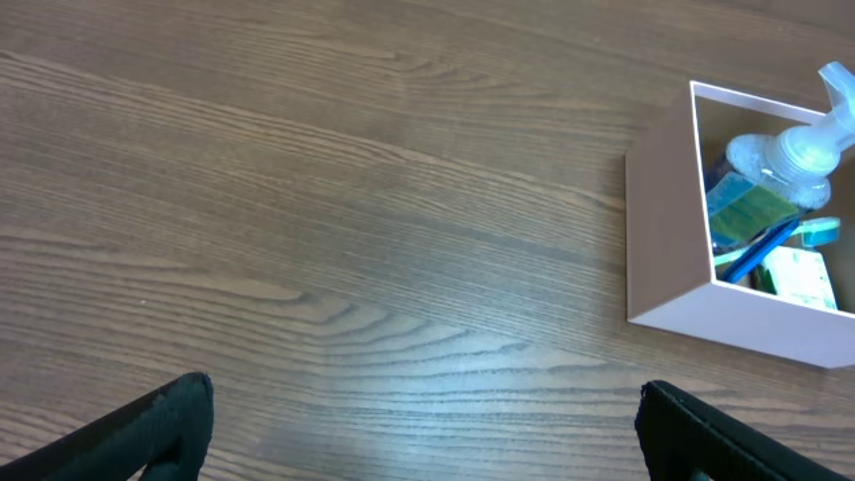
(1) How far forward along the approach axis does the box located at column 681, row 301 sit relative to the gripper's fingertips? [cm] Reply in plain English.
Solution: Ignoring sideways offset, the box located at column 681, row 301 is ahead of the fingertips along the tool axis by 18.9 centimetres.
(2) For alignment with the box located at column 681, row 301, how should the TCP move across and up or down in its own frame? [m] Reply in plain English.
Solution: The alignment correction needed for the box located at column 681, row 301 in gripper coordinates is 0.182 metres right and 0.102 metres down.
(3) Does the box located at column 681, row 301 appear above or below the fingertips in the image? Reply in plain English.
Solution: The box located at column 681, row 301 appears above the fingertips in the image.
